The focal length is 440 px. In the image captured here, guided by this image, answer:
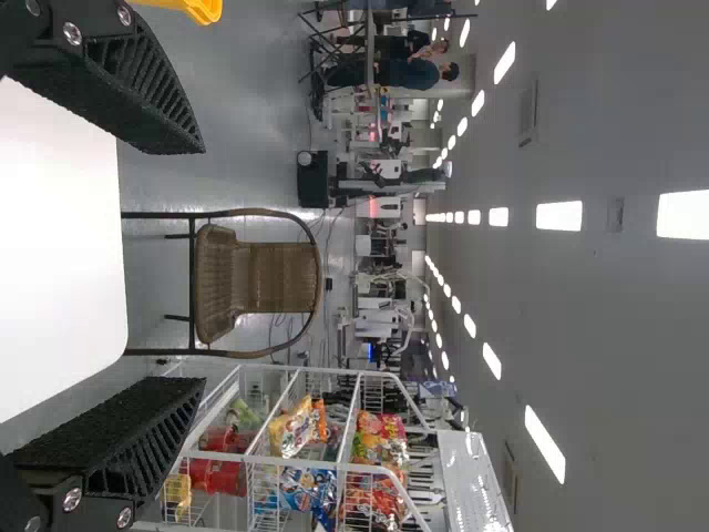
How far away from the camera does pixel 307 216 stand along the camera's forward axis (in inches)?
197.78

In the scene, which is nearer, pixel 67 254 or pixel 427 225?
pixel 67 254

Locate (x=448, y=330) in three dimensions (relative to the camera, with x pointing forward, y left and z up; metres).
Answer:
(9.328, -1.891, -1.442)

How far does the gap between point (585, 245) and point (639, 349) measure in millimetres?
1137

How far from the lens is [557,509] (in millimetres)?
4361

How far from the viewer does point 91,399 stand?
61.41 inches

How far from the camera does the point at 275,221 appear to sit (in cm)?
379.1

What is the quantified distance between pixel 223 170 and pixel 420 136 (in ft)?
22.625

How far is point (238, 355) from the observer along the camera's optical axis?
1.559 metres

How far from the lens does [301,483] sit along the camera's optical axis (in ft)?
4.598

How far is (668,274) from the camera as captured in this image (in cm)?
267.3

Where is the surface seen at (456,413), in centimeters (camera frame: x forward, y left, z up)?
(437.6, -97.9, -151.6)

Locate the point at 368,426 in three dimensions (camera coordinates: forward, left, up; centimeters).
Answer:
(179.4, -3.7, -67.1)

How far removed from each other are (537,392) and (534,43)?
4124 mm

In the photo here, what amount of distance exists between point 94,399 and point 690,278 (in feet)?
9.943

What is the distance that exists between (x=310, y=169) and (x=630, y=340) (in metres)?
3.199

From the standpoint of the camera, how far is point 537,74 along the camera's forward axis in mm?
5072

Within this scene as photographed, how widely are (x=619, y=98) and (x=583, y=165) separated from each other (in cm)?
71.4

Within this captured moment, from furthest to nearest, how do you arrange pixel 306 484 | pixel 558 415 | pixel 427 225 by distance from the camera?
pixel 427 225, pixel 558 415, pixel 306 484

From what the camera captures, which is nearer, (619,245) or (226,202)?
(226,202)

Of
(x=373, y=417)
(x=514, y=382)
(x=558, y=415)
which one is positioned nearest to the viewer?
(x=373, y=417)

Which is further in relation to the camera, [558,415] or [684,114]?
[558,415]

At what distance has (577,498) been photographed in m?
3.907
